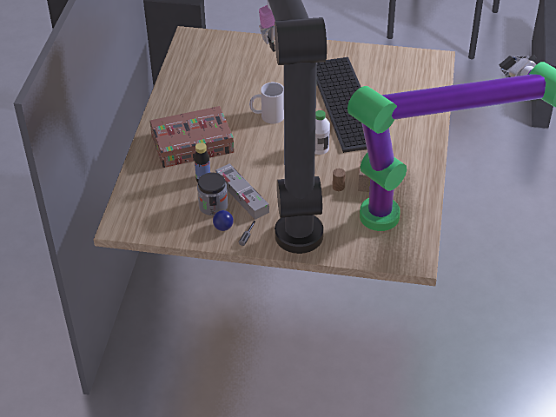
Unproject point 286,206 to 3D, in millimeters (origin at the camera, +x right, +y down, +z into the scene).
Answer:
(21, -6, 2772)

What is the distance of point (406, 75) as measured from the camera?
134.76 inches

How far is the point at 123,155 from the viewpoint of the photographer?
356.0 centimetres

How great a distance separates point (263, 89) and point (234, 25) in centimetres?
173.2

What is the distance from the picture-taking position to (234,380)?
350.2 centimetres

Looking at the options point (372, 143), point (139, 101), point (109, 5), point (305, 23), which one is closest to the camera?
point (305, 23)

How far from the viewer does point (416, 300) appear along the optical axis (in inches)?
146.98

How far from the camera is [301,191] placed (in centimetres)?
275.1

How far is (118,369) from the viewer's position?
3.536 m

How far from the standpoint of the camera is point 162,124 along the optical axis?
3171mm

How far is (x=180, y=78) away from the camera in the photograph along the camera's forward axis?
11.227ft

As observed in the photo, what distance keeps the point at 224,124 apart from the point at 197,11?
36.78 inches

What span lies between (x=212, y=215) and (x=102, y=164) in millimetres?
533

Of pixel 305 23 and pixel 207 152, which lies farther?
pixel 207 152

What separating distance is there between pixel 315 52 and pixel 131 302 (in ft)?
5.232

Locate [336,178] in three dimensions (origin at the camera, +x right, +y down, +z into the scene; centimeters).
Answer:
(16.6, -8.5, 301.7)

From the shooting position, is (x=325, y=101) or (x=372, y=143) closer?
(x=372, y=143)

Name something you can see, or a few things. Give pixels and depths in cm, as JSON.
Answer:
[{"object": "bottle", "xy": [321, 133], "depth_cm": 310.3}, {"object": "mug", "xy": [270, 102], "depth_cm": 320.4}]
